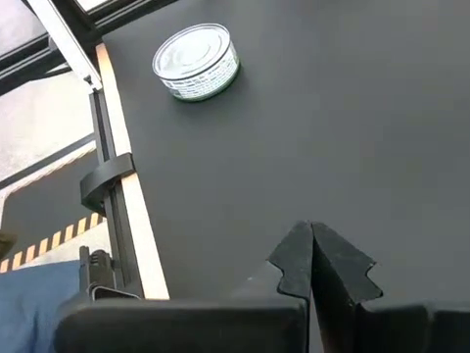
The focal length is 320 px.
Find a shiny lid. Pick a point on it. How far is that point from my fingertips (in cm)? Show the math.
Where the fingertips would meet: pixel (311, 232), depth ~ 10.9 cm
Shiny lid: pixel (195, 48), depth ~ 32.4 cm
Forward = object depth - fingertip depth = 32.4 - 10.9 = 21.5 cm
Right of the fingertips ~ -9.8 cm
Down from the fingertips ~ -15.1 cm
Total distance = sqrt(forward**2 + right**2 + down**2) = sqrt(21.5**2 + (-9.8)**2 + (-15.1)**2) = 28.0 cm
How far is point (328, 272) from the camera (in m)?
0.078
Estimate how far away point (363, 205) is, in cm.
22.4
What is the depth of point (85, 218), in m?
1.402
